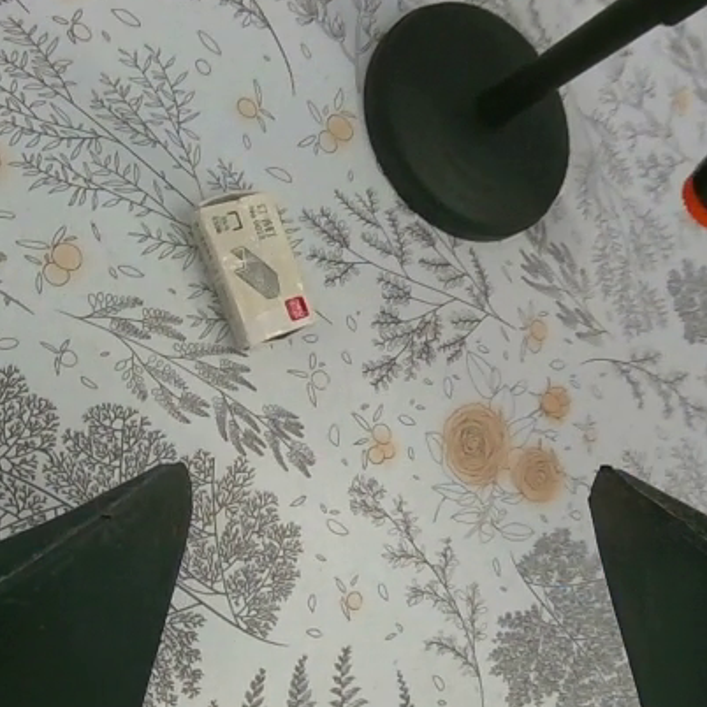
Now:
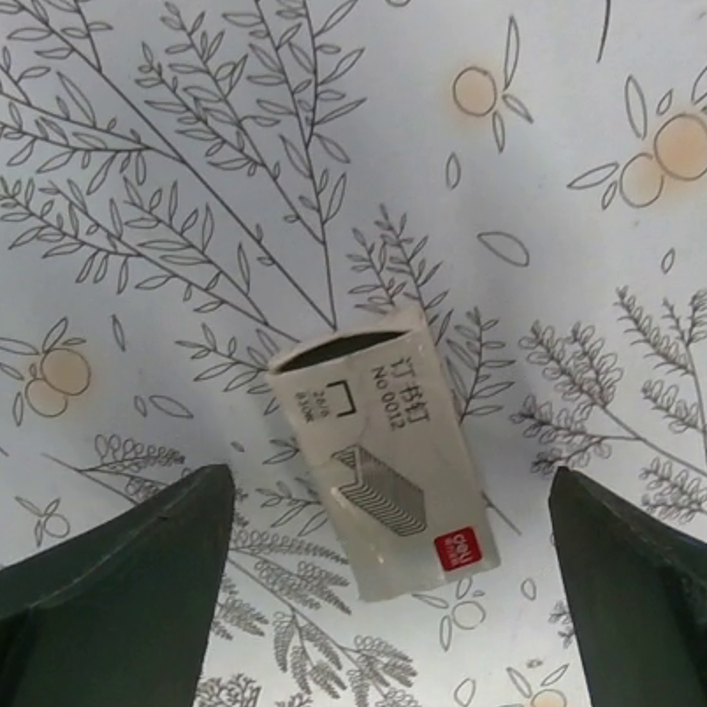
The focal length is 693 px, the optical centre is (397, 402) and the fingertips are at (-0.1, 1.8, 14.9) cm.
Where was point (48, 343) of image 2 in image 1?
[55, 241]
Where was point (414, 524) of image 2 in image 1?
[274, 292]
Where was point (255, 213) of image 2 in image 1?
[159, 165]
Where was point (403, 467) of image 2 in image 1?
[267, 259]
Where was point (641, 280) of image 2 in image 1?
[342, 185]
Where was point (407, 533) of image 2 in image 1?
[270, 297]
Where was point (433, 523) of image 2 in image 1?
[283, 292]
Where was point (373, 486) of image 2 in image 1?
[252, 269]
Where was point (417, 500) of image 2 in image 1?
[275, 278]
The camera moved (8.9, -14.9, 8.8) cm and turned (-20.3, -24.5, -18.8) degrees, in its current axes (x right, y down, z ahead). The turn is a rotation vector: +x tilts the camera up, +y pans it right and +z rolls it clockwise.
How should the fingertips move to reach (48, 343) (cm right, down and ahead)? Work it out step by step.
Match in image 1: (55, 241)
Lens distortion: small
Without the rotation = (55, 241) rotated by (20.3, 24.5, 18.8) degrees = (460, -88)
Disparity in y = -88 - 343 = -431 px
Pixels from centre = -88 - 402 = -490 px
Depth = (focal length * move down - pixels from centre * move ahead) / disparity = (693 * (-14.9) - (-490) * 8.8) / (-431) = (-10325.7 - (-4312)) / (-431) = -6013.7 / (-431) = 14.0 cm
Right of the camera = (x - centre x) * depth / focal length = (48 - 397) * 14.0 / 693 = -7.1 cm
Down from the camera = (y - centre y) * depth / focal length = (343 - 402) * 14.0 / 693 = -1.2 cm
Offset = (right, down, depth) - fingertips = (-7.1, -1.2, 14.0) - (-0.1, 1.8, 14.9) = (-7.0, -3.0, -0.9) cm
Would the fingertips close on that exact spot? no
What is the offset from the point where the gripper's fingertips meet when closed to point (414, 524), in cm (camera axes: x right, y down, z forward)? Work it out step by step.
Match in image 1: (274, 292)
Lens distortion: small
Without the rotation = (274, 292) rotated by (20.3, 24.5, 18.8) degrees = (674, 18)
Disparity in y = 18 - 524 = -506 px
Pixels from centre = 18 - 402 = -384 px
Depth = (focal length * move down - pixels from centre * move ahead) / disparity = (693 * (-14.9) - (-384) * 8.8) / (-506) = (-10325.7 - (-3379.2)) / (-506) = -6946.5 / (-506) = 13.7 cm
Right of the camera = (x - centre x) * depth / focal length = (414 - 397) * 13.7 / 693 = 0.3 cm
Down from the camera = (y - centre y) * depth / focal length = (524 - 402) * 13.7 / 693 = 2.4 cm
Offset = (right, down, depth) - fingertips = (0.3, 2.4, 13.7) - (-0.1, 1.8, 14.9) = (0.4, 0.6, -1.2) cm
Would the fingertips close on that exact spot? yes
